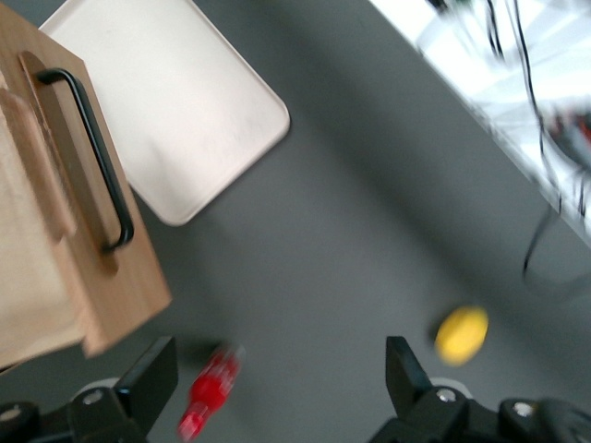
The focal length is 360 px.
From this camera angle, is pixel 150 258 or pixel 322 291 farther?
pixel 322 291

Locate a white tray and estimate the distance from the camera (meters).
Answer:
[185,111], 0.582 meters

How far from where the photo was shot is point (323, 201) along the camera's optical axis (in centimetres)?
58.5

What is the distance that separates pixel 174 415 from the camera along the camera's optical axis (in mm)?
603

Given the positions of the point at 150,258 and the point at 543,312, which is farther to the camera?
the point at 543,312

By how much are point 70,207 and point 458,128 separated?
54.6cm

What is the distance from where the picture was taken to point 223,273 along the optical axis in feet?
1.95

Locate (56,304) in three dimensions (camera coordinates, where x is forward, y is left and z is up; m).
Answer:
(0.341, 0.235, -0.080)

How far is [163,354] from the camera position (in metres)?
0.13

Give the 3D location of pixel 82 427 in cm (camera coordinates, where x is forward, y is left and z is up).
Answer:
(8.5, 5.2, -4.9)

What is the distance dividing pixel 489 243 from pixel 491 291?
0.08 meters

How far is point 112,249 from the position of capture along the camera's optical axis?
30.7cm

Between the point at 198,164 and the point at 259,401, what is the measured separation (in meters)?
0.41

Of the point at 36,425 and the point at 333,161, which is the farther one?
the point at 333,161

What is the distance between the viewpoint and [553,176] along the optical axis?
0.57 m

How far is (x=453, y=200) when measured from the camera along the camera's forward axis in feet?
1.90

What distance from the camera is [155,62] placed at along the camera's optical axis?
0.58 m

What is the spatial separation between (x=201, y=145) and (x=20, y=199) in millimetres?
296

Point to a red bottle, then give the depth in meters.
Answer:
(208, 392), 0.468 meters
